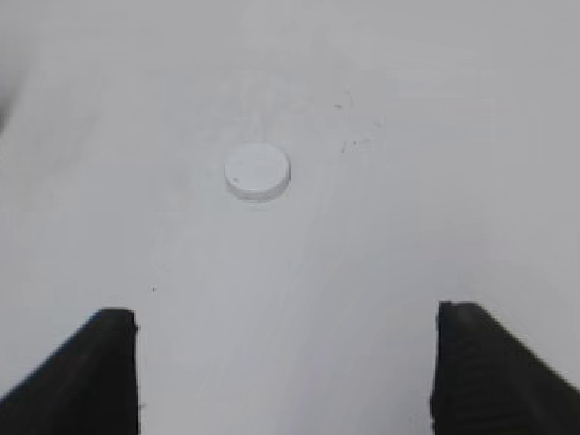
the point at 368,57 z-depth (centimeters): 49.7
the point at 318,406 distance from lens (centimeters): 35.3
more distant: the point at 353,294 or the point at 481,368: point at 353,294
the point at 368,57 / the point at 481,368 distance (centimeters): 42.2
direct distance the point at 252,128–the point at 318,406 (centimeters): 18.6
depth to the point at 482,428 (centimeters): 9.7
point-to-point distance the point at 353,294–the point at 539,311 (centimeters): 9.6
